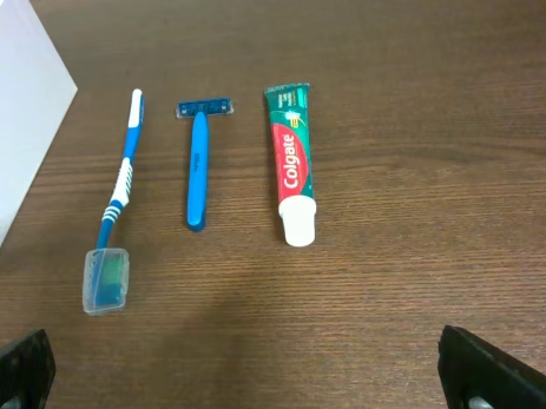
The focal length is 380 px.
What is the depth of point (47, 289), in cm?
23.0
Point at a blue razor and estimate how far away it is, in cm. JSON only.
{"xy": [198, 110], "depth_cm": 29.9}
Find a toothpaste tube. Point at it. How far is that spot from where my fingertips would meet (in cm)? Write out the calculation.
Where the fingertips would meet: pixel (235, 351), depth ≈ 9.5 cm
Toothpaste tube: pixel (284, 96), depth ≈ 28.4 cm
Ahead = object depth − fingertip depth = 28.4 − 9.5 = 18.9 cm
Right of the fingertips ≈ 3.6 cm
Down from the fingertips ≈ -12.0 cm
Total distance = √(ahead² + right² + down²) = √(18.9² + 3.6² + (-12.0)²) = 22.7 cm
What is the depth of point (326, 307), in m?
0.203
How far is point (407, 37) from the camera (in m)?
0.328
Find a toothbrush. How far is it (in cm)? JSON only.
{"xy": [119, 198], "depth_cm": 24.9}
